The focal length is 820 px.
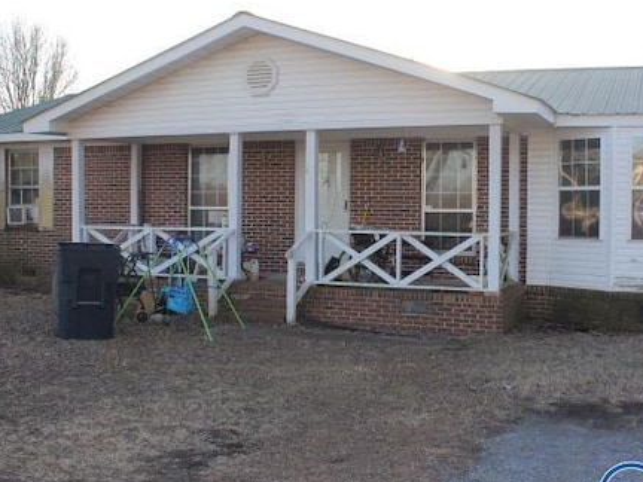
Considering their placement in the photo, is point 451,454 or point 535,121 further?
point 535,121

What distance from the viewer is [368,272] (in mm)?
11766

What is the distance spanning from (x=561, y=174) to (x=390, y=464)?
740 centimetres

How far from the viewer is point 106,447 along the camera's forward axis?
19.0 feet

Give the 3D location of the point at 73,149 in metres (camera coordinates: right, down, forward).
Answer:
(-3.79, -1.41, 12.93)

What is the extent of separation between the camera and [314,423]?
21.1 ft

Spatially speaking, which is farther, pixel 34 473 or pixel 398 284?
pixel 398 284

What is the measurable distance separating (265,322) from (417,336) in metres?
2.17

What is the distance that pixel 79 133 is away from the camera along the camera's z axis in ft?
42.2

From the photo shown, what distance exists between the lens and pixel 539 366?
8358mm

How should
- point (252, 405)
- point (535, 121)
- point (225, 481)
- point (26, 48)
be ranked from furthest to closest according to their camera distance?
point (26, 48) → point (535, 121) → point (252, 405) → point (225, 481)

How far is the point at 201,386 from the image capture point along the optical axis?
302 inches

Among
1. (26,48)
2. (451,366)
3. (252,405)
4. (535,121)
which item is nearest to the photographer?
(252,405)

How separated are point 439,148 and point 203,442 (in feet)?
24.8

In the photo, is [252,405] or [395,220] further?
[395,220]

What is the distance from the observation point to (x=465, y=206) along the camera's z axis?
40.3 feet

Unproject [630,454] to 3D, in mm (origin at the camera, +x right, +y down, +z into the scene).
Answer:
(2121, 1469, 5545)

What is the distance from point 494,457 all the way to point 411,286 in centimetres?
539

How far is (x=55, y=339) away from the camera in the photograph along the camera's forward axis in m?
9.77

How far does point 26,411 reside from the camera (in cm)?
673

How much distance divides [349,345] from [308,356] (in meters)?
0.76

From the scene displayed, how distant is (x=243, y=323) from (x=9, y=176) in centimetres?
713

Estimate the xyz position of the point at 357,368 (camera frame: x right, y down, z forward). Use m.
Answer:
(0.37, 1.30, 8.42)
